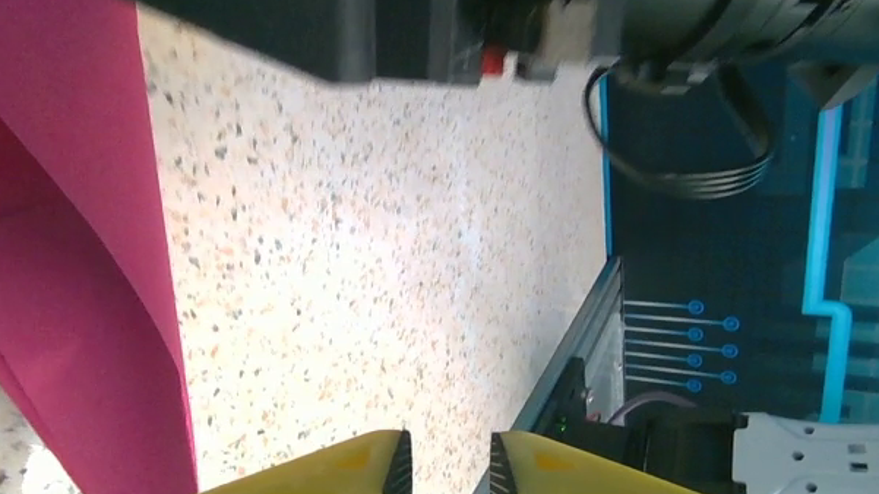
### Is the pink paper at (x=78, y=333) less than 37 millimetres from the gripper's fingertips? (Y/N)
N

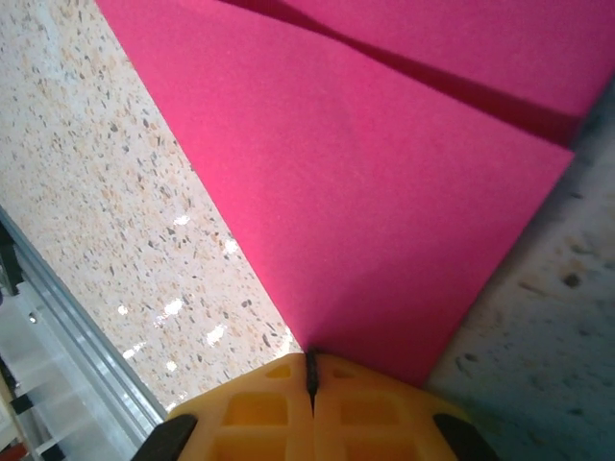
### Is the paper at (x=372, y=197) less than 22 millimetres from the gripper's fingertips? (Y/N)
N

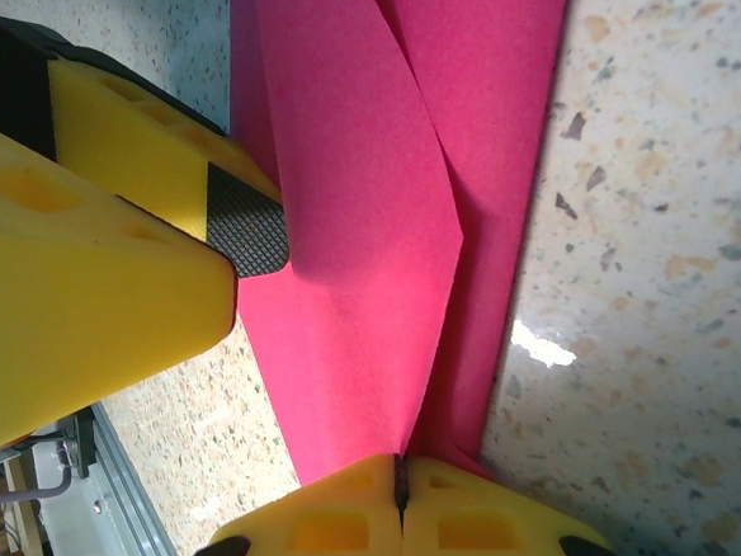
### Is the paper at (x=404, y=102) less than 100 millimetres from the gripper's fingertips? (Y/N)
Y

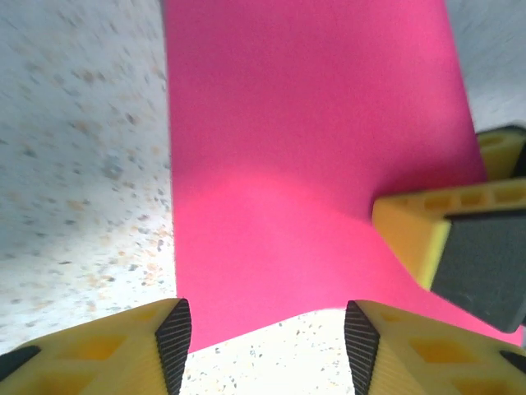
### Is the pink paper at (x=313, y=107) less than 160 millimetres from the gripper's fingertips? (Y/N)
Y

